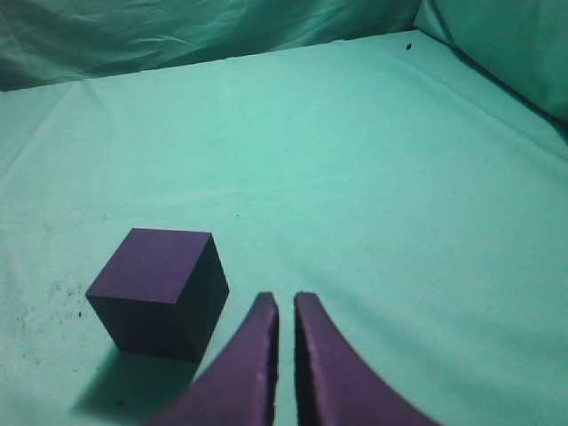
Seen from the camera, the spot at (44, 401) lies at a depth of 25.0 cm.
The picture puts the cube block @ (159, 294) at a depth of 22.7 cm.
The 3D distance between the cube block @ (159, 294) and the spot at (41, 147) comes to 37.9 cm.
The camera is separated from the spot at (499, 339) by 24.7 cm.
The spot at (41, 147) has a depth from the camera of 51.5 cm.
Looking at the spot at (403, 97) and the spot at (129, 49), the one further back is the spot at (129, 49).
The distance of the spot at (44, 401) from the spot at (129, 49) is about 56.8 cm.
